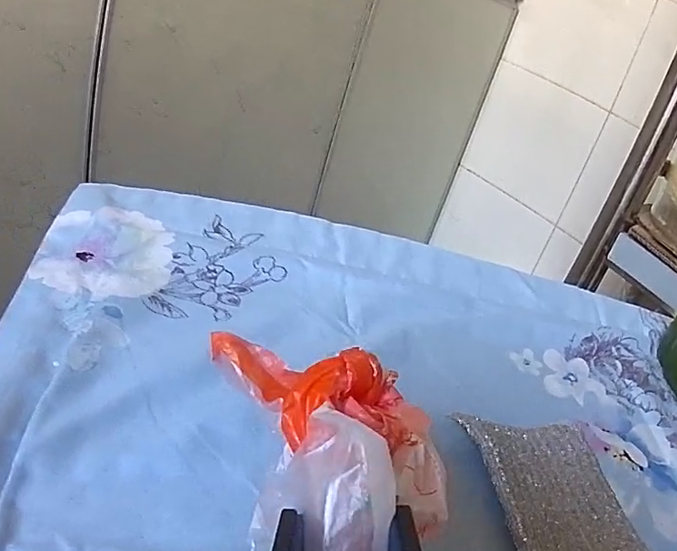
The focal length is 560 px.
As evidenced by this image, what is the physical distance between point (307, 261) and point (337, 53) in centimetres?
56.2

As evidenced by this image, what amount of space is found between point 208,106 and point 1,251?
0.319m

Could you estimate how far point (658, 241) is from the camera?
1.722 ft

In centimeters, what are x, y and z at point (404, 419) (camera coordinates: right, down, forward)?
(1.8, 3.8, 14.4)

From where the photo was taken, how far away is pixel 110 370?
22.8cm

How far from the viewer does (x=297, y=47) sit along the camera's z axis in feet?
2.428

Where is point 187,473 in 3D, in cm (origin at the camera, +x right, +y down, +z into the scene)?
(-5.8, 7.3, 19.7)

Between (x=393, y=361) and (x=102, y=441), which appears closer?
(x=102, y=441)

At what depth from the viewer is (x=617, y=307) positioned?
1.314 feet

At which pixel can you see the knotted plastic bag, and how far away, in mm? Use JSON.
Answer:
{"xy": [352, 441], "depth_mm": 116}

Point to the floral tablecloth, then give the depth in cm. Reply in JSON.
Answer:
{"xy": [135, 458], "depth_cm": 19.5}

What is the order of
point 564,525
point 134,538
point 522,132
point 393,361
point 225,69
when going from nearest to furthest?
1. point 134,538
2. point 564,525
3. point 393,361
4. point 225,69
5. point 522,132

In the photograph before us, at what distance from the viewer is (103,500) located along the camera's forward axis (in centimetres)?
17.5

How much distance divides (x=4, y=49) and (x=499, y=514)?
1.987 ft

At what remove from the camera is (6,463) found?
0.171 m

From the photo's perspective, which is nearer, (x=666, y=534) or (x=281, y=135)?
(x=666, y=534)

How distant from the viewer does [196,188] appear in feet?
2.523

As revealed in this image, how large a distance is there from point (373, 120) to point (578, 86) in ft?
1.283

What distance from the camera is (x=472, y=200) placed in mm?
1159
